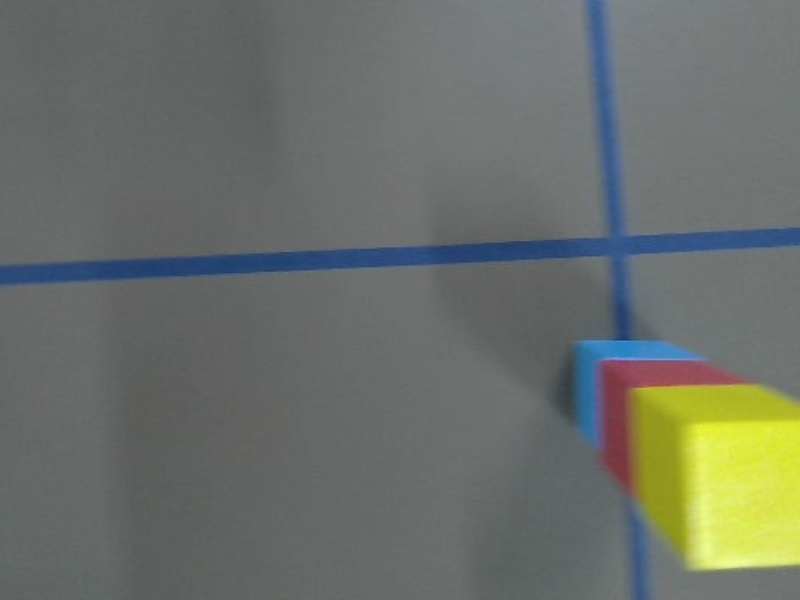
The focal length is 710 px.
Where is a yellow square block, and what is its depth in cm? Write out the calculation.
Location: (736, 461)
Edges: (732, 385), (740, 566)
Apparent span = sqrt((740 - 732)^2 + (566 - 385)^2) = 181 px
True span ≈ 6.2 cm
Distance from the camera = focal length * true span / apparent span = 710 * 6.2 / 181 = 24.3 cm
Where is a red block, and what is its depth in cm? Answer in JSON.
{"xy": [622, 374], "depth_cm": 29.3}
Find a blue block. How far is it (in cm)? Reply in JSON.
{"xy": [591, 351], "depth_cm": 34.0}
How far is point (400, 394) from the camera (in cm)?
36.2
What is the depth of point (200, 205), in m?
0.35
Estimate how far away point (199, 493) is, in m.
0.36
